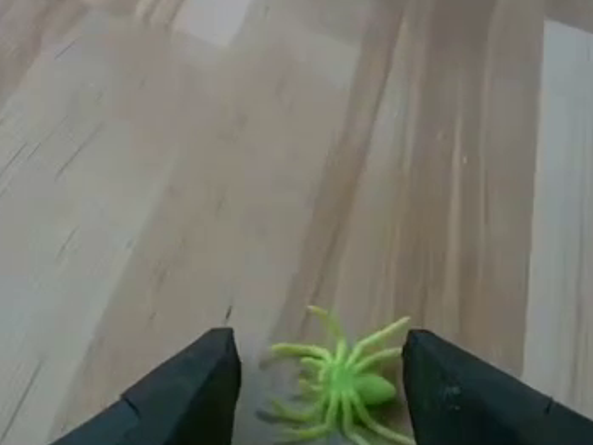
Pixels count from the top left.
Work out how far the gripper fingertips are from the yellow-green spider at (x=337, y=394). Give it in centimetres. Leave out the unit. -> 0.8
